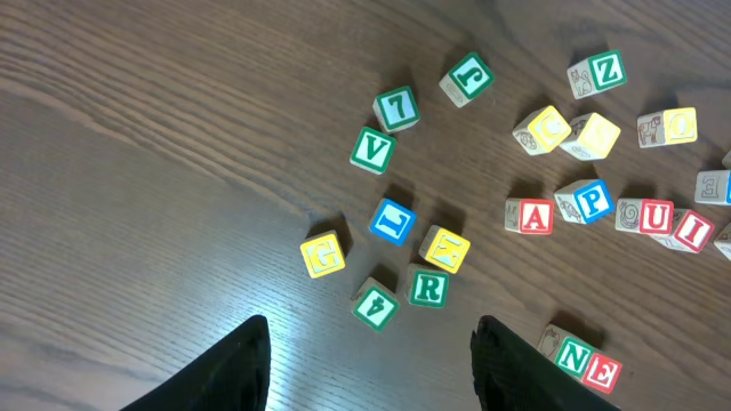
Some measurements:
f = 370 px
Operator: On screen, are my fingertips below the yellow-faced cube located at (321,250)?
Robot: Yes.
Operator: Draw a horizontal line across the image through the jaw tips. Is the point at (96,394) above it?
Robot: No.
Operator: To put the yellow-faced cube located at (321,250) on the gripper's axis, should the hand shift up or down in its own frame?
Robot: Down.
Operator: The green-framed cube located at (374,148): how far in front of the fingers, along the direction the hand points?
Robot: 0.22 m.
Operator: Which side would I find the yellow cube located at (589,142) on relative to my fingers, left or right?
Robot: Right.
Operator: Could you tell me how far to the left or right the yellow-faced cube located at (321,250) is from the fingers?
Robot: 0.04 m left.
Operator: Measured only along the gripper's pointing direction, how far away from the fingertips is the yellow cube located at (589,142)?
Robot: 0.24 m.
